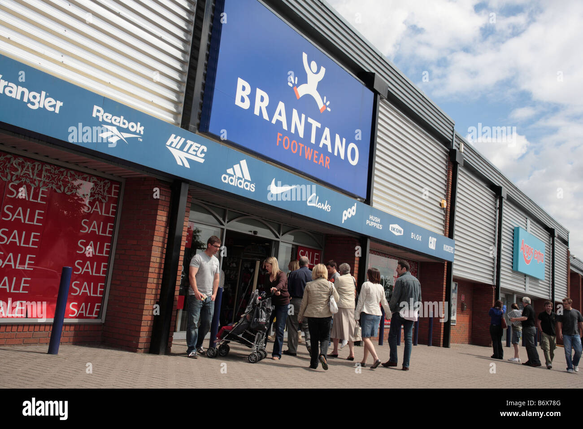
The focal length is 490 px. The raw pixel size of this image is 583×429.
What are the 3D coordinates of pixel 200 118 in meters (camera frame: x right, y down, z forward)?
(-1.47, -1.55, 7.85)

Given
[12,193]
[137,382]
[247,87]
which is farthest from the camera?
[247,87]

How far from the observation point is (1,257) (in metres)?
6.27

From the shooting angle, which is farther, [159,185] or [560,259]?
[560,259]

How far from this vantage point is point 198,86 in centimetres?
783

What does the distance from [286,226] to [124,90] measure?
213 inches

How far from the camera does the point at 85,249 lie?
7258 mm

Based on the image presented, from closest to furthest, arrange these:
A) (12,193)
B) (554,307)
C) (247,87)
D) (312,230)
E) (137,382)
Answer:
1. (137,382)
2. (12,193)
3. (247,87)
4. (312,230)
5. (554,307)

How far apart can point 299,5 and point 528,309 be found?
28.9ft

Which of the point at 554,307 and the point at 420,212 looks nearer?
the point at 420,212

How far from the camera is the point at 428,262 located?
17031 mm

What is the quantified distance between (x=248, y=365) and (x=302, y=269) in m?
2.30

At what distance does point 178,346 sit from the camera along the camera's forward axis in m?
8.37

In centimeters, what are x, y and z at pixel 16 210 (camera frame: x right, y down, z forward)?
(-362, -5, 639)

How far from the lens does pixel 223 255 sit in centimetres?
963

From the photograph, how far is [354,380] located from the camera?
682cm

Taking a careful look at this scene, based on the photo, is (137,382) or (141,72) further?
(141,72)

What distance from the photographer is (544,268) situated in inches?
1108

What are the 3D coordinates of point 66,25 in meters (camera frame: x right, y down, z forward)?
(-2.91, -2.43, 6.26)

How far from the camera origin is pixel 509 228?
23.0 m

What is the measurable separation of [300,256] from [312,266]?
590 millimetres

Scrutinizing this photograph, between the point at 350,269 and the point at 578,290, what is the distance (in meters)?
33.7
